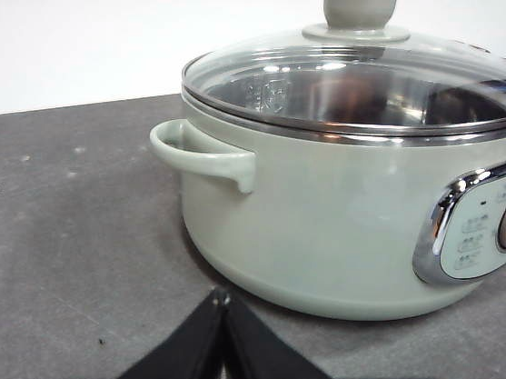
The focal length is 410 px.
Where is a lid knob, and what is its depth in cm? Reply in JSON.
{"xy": [345, 14], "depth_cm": 26.2}
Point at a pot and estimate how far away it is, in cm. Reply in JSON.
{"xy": [337, 150], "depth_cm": 19.8}
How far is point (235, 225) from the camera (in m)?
0.250
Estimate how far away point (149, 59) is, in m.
0.697
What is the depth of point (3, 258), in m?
0.338
